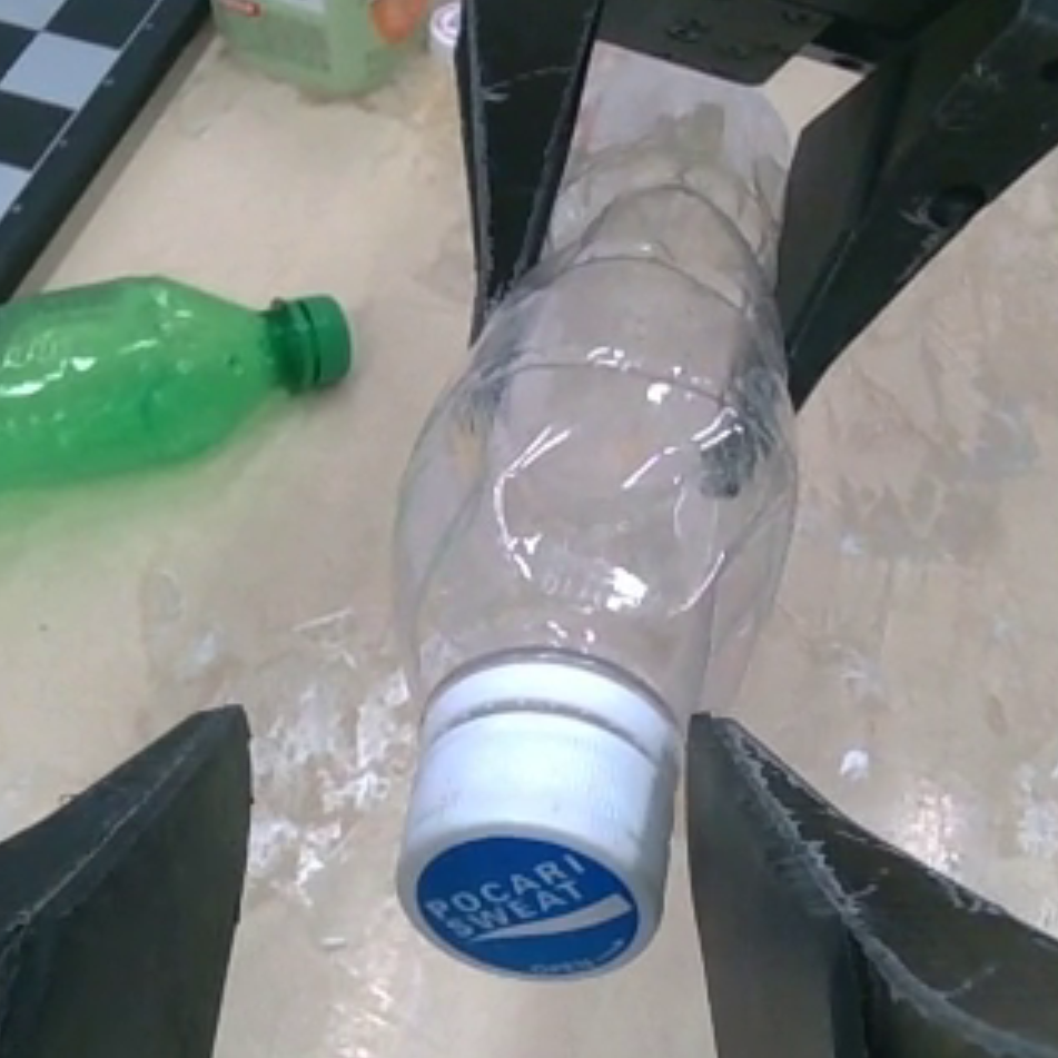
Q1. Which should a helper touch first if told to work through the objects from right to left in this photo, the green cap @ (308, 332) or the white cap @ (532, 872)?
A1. the white cap

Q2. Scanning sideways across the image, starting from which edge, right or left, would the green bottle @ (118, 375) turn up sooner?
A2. left

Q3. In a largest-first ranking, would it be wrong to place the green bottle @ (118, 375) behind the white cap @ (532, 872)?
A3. yes

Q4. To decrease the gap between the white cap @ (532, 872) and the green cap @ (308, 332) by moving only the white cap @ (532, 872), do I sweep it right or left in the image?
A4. left

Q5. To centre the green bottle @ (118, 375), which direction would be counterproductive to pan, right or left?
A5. right

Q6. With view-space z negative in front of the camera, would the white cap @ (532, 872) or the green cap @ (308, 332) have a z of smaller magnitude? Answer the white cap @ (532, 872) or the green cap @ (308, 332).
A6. the white cap

